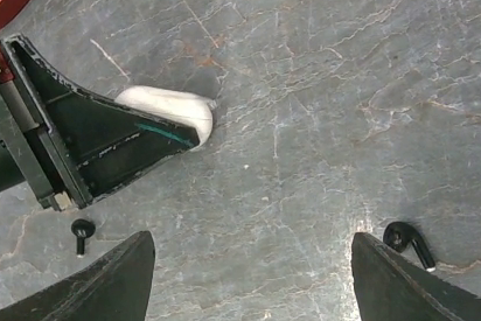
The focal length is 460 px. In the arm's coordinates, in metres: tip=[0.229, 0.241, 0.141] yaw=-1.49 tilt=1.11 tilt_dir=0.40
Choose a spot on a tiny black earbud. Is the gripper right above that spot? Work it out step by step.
Tiny black earbud: pixel (402, 234)
Spot straight below the gripper: (374, 245)
Error right in the picture ≈ 0.018 m
Error up in the picture ≈ 0.007 m
Picture right, in the arm's axes = (cos(yaw), sin(yaw)) = (cos(-1.49), sin(-1.49)) = (0.081, -0.997)
Picture up, in the arm's axes = (-sin(yaw), cos(yaw)) = (0.997, 0.081)
Move = error right × picture right + error up × picture up = 0.018 × (0.081, -0.997) + 0.007 × (0.997, 0.081) = (0.008, -0.017) m
New position = tip + move = (0.229, 0.241) + (0.008, -0.017) = (0.237, 0.224) m
Distance to move = √(0.008² + (-0.017)²) = 0.019 m
Lined up (within 0.02 m)? 0.019 < 0.02, so yes
